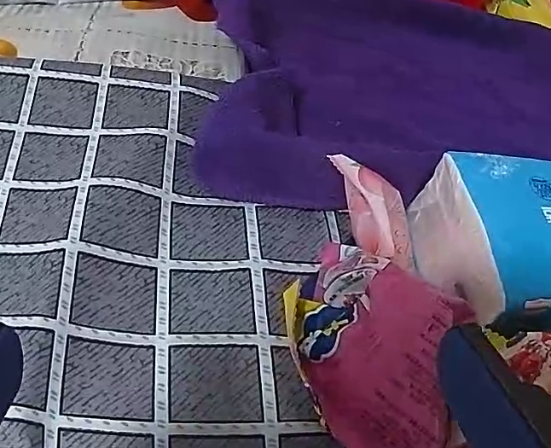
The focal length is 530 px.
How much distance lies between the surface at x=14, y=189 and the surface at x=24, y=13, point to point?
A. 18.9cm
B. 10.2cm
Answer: A
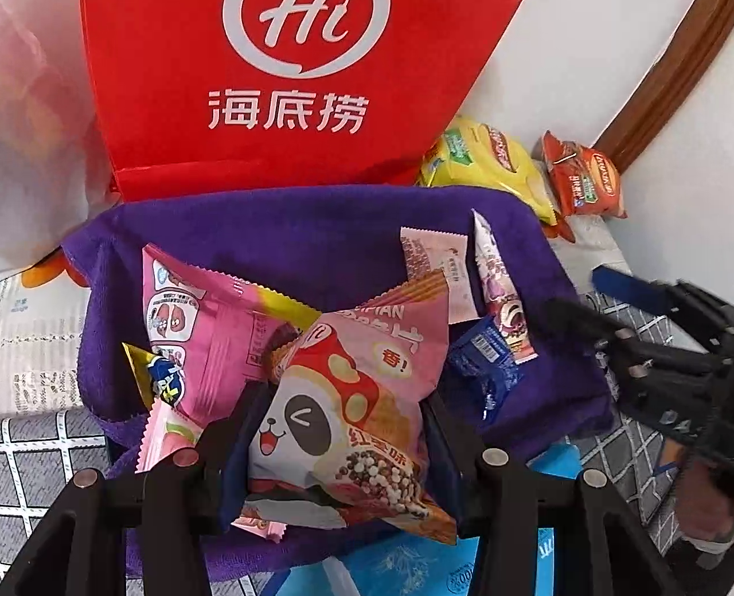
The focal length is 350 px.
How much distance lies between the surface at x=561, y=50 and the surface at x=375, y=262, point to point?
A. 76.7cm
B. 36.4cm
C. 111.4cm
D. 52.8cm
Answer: B
